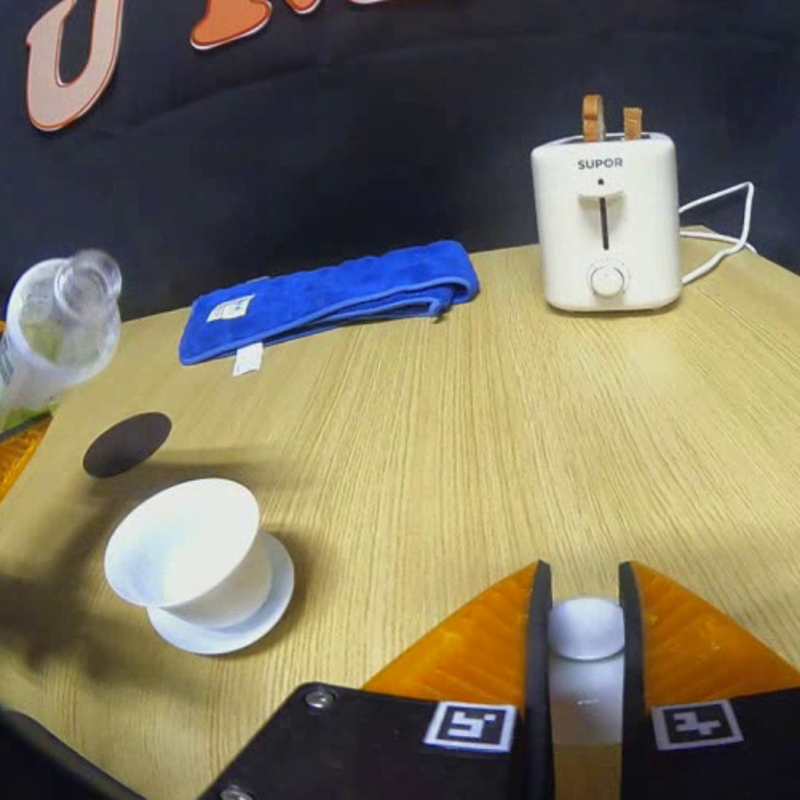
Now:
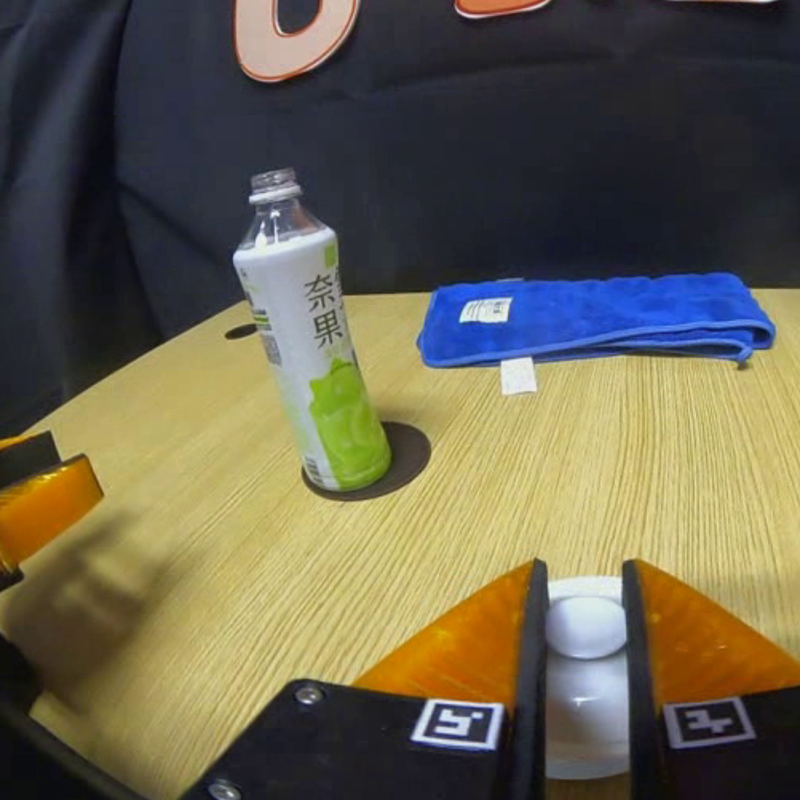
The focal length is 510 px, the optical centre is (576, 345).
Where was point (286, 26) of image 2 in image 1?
[64, 76]
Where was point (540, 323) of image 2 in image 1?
[270, 311]
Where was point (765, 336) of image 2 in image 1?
[464, 290]
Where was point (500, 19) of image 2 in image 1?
[225, 47]
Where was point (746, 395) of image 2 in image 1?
[431, 343]
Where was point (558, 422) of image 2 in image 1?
[267, 391]
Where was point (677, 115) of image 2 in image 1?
[377, 105]
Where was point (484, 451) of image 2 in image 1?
[207, 423]
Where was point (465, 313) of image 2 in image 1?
[213, 314]
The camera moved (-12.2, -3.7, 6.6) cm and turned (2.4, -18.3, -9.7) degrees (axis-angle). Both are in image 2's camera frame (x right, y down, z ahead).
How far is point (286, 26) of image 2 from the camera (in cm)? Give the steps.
Match in image 1: (64, 76)
Lens distortion: too large to triangulate
Depth: about 50.4 cm
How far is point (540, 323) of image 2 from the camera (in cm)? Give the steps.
Match in image 1: (270, 311)
Lens distortion: too large to triangulate
Depth: about 51.3 cm
